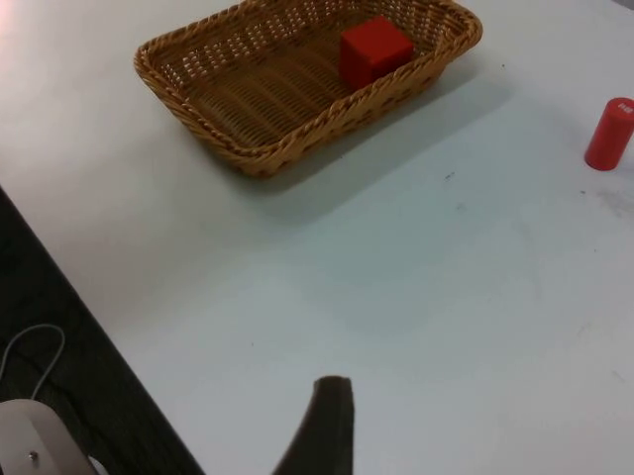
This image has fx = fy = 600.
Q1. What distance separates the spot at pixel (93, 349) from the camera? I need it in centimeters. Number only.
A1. 129.7

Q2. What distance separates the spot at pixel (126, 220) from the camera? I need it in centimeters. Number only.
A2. 51.4

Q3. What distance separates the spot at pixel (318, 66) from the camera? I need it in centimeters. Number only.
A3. 61.6

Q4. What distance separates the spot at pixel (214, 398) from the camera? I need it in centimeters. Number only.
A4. 41.2

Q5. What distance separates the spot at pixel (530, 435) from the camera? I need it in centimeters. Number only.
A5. 39.1

